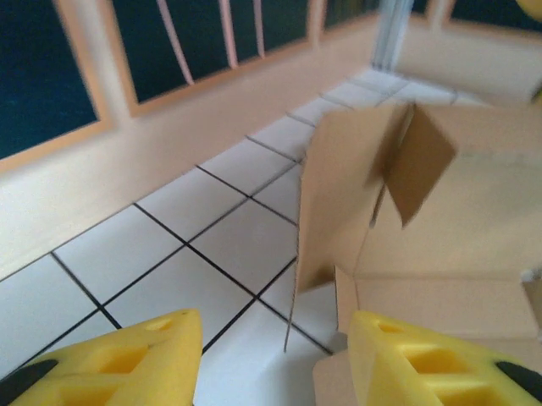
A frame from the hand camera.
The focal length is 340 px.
Along the optical axis, what's the offset from the spot at [399, 342] to the spot at [472, 42]? Reply in plain English. 558mm farther.
What's the as-the-crow-flies distance from the spot at [472, 42] to the spot at [179, 156]? Reply in plain English. Straight line: 592mm.
From the spot at [436, 43], how far is the spot at [506, 146]? Reply in plain English. I get 636mm.
From this vantage point, how far off is the spot at [499, 363]? Reply in plain English. It's 63mm away.
how much farther is the spot at [436, 43] compared to the spot at [157, 71]
Reply in plain English. The spot at [436, 43] is 317mm farther back.
For this image, determine the depth of the spot at [506, 146]. Reply in plain English. The depth is 155mm.
In this image, is the spot at [179, 156] over 600mm away from the camera? No.
Can you estimate how far the spot at [499, 363] is from the spot at [157, 71]? Reply in plain English. 373mm or so.
